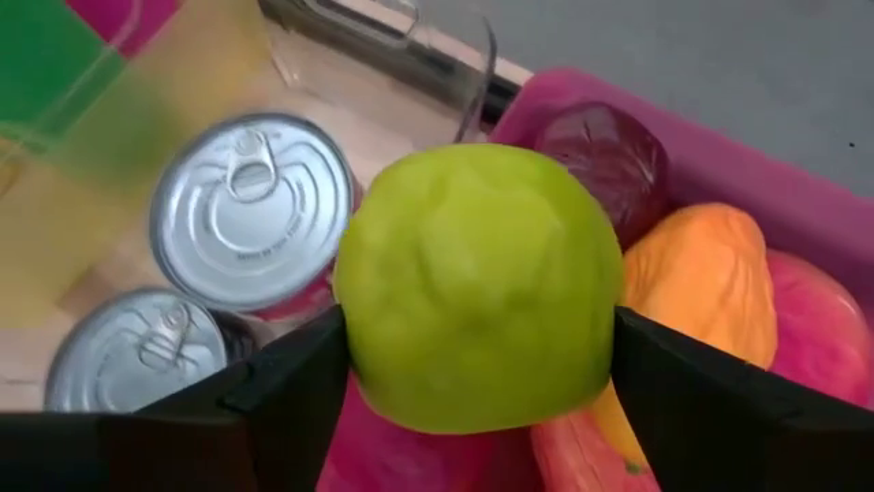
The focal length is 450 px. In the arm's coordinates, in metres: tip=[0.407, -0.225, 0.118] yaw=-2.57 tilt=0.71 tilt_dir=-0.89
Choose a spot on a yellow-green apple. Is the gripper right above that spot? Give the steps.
Yellow-green apple: at (477, 286)
Where the gripper would land: (479, 323)
Gap right in the image ≈ -0.001 m
Gap up in the image ≈ 0.003 m
Image right, in the arm's axes = (cos(yaw), sin(yaw)) = (cos(-2.57), sin(-2.57)) = (-0.841, -0.541)
Image up, in the arm's axes = (-sin(yaw), cos(yaw)) = (0.541, -0.841)
Move = gap right * image right + gap up * image up = -0.001 * (-0.841, -0.541) + 0.003 * (0.541, -0.841) = (0.002, -0.002) m
Target = tip + move = (0.407, -0.225) + (0.002, -0.002) = (0.409, -0.227) m
Distance to move = sqrt(0.002^2 + (-0.002)^2) = 0.003 m
Lined up (within 0.02 m)? 0.003 < 0.02, so yes
